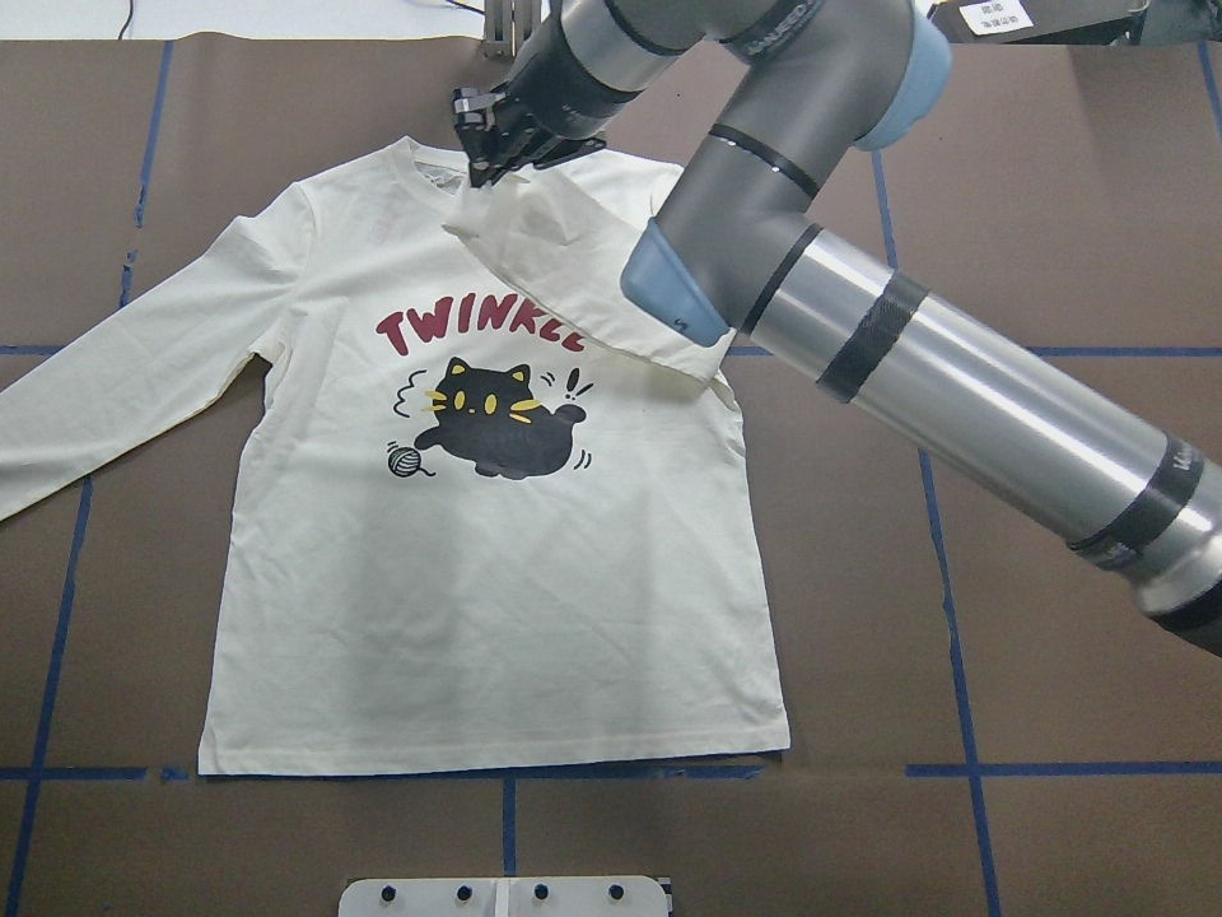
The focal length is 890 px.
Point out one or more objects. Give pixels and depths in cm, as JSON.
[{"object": "white mounting column", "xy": [579, 895], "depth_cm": 70.9}]
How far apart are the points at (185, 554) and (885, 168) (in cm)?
83.4
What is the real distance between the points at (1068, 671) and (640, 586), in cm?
38.5
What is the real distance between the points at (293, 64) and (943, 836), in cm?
102.7
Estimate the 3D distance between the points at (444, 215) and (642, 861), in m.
0.652
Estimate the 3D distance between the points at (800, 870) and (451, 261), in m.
0.654
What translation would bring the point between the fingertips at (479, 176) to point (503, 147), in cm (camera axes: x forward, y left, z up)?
-6.9, -2.2, -0.1
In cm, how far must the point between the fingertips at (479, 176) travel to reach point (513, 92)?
13.1
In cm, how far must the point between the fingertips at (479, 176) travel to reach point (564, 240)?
14.1
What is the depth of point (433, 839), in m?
0.738
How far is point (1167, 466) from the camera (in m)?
0.453
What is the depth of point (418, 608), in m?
0.802
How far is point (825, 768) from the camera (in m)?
0.760
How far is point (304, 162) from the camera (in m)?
0.979
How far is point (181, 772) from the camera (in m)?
0.754
